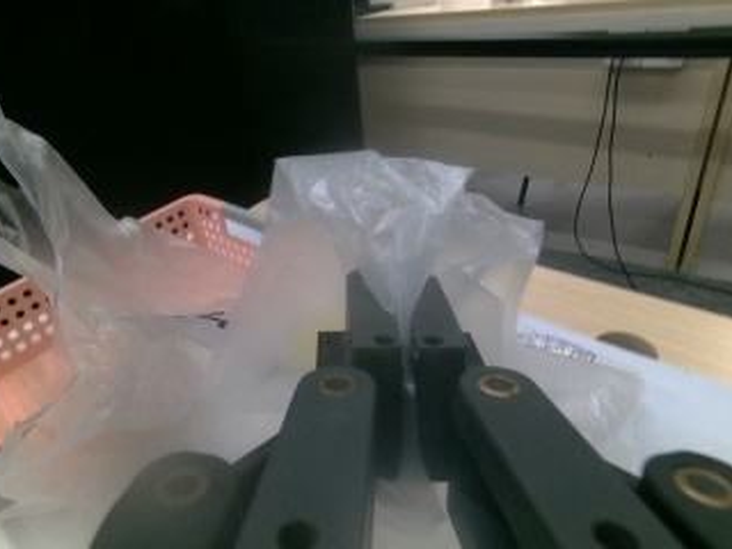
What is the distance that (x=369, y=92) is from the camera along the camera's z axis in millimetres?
1747

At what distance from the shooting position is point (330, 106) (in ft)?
4.81

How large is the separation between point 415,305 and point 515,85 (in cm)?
151.5

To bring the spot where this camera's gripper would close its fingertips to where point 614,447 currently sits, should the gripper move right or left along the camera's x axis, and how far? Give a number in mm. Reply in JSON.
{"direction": "right", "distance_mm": 151}

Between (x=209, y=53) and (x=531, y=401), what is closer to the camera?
(x=531, y=401)

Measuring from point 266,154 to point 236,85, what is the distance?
0.24 metres

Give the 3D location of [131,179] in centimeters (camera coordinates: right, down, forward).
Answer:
(-59.6, -24.1, 123.1)

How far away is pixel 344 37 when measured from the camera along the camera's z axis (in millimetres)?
1327

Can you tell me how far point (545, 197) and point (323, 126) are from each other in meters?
0.90

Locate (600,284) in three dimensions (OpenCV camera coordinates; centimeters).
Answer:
(23.1, 1.0, 50.2)

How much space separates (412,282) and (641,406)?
1.059ft

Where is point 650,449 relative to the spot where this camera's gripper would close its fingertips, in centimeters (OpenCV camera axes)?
(18.1, 10.7, 21.7)

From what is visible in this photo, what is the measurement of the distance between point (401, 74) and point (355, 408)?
1713 millimetres

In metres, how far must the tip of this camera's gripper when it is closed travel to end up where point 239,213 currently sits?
0.44

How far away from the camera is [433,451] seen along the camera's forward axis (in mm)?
80

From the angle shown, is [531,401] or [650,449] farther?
[650,449]

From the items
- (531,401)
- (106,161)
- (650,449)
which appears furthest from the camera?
(106,161)

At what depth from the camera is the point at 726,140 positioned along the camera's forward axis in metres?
1.25

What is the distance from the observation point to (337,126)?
1501 mm

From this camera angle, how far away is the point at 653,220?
1.61 meters

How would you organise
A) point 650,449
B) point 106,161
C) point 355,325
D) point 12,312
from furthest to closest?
point 106,161
point 12,312
point 650,449
point 355,325

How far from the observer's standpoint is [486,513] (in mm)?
65

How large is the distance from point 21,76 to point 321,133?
80.0 cm

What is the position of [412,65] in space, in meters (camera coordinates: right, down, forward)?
(0.148, -0.670, 1.594)

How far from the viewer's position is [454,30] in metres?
1.40

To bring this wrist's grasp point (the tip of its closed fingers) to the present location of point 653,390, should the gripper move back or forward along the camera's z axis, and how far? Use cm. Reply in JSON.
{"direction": "forward", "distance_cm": 25.4}

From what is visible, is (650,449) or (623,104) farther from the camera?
(623,104)
